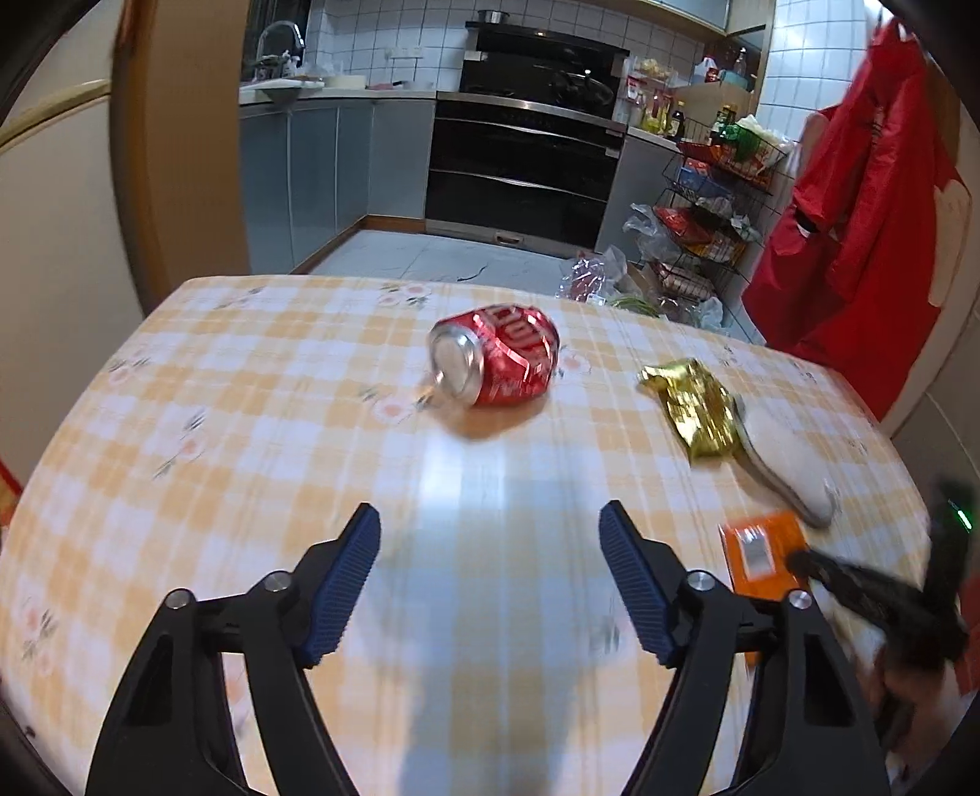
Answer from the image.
Of the crumpled gold wrapper and the checked tablecloth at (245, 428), the one sitting further away is the crumpled gold wrapper.
The width across the crushed red soda can works out to 4.1 inches.
Between the packet and the oven, the more distant from the lens is the oven.
